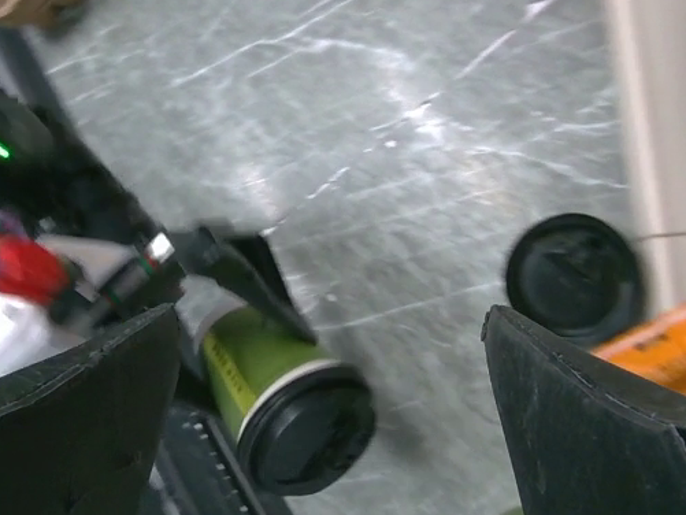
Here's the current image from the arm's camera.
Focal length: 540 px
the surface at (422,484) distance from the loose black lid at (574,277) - 200 millimetres
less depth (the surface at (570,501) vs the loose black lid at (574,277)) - the surface at (570,501)
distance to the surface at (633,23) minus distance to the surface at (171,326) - 241 millimetres
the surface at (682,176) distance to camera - 363 millimetres
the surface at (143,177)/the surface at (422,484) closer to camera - the surface at (422,484)
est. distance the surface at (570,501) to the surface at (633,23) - 402 millimetres
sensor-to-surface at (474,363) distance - 424 millimetres
